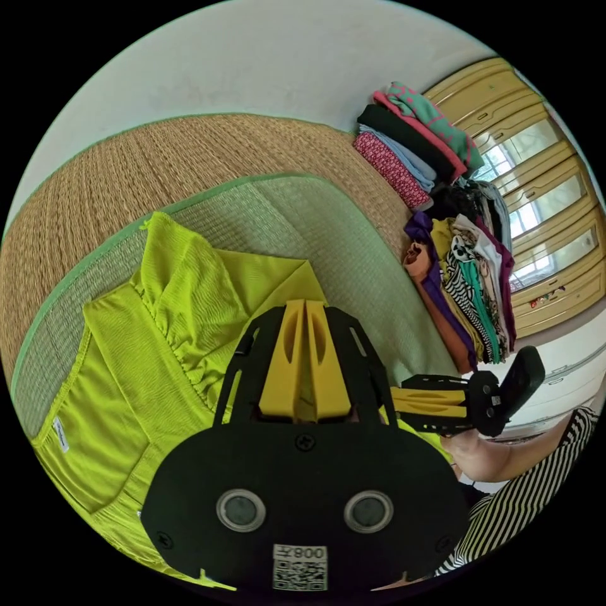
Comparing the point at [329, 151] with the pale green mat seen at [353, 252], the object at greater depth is the point at [329, 151].
